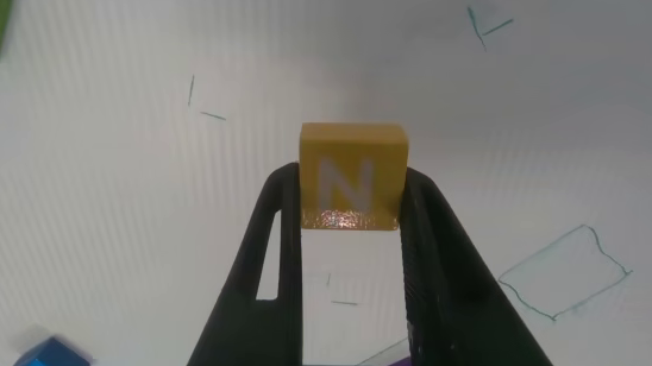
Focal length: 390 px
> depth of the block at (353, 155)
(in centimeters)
10.8 centimeters
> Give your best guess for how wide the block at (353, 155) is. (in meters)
0.030 meters
